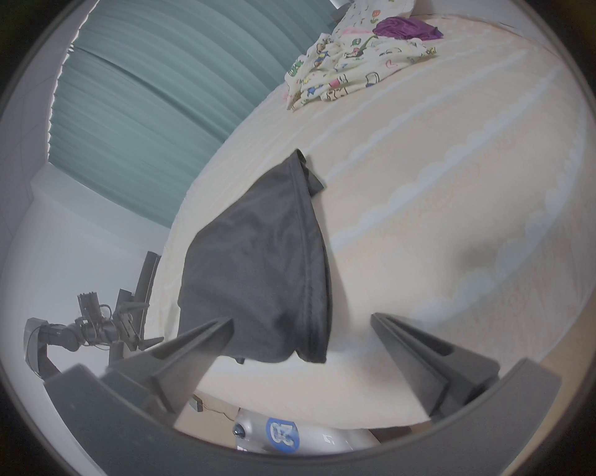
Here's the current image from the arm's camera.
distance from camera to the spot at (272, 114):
18.6 in.
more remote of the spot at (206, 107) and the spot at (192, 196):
The spot at (206, 107).
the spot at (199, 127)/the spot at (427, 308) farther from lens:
The spot at (199, 127).
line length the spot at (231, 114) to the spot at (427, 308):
70.1 in.
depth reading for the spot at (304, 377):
3.8 in.
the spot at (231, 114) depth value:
47.4 in.
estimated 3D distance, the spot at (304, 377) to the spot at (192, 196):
42.8 in.
